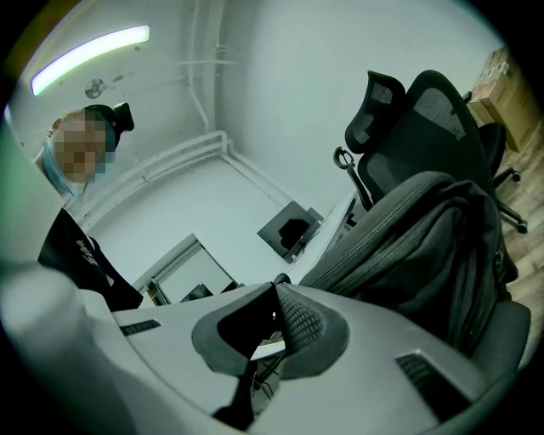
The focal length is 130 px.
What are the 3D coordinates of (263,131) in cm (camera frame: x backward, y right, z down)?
(-168.4, -14.5, -130.4)

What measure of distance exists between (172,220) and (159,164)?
1.015 meters

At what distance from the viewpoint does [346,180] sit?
54.02 inches

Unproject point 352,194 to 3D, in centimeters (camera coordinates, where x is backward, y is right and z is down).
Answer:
(-114.9, 79.2, -24.0)

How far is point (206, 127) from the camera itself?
1689mm

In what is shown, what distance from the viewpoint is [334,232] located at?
2.849ft

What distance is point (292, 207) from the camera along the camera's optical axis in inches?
58.08

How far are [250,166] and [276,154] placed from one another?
1.789ft

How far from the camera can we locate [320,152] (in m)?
1.391

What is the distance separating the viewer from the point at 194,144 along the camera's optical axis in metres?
1.796

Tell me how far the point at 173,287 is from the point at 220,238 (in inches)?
32.02

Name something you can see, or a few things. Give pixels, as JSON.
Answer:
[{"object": "bag", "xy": [425, 247]}]

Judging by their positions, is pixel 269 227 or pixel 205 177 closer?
pixel 269 227

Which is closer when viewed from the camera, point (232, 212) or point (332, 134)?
point (332, 134)

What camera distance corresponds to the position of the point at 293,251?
1.293m

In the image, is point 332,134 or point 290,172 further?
point 290,172

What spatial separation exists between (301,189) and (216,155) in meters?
1.703

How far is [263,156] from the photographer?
192.5 centimetres
